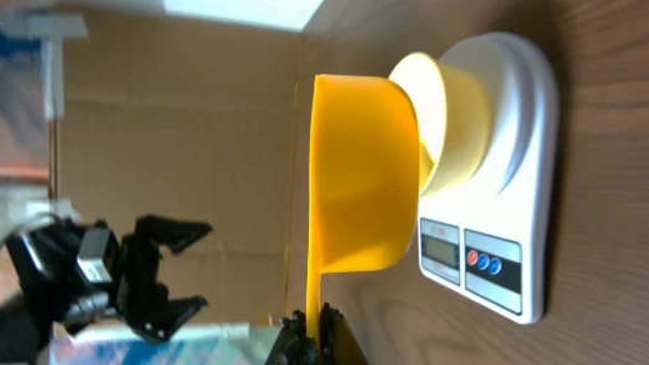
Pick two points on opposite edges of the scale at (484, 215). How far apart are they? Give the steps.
Real size ~ 21.5 cm
Opposite edges: (477, 302), (498, 33)
Size in the image = sqrt((498 - 477)**2 + (302 - 33)**2) = 270 px
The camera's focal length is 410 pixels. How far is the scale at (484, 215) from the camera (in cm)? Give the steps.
Distance = focal length * real size / size in the image = 410 * 21.5 / 270 = 32.6 cm
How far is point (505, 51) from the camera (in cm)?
28.9
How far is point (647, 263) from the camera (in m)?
0.226
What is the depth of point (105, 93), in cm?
99.1
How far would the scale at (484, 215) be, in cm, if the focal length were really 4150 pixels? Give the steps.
Distance = focal length * real size / size in the image = 4150 * 21.5 / 270 = 330.5 cm
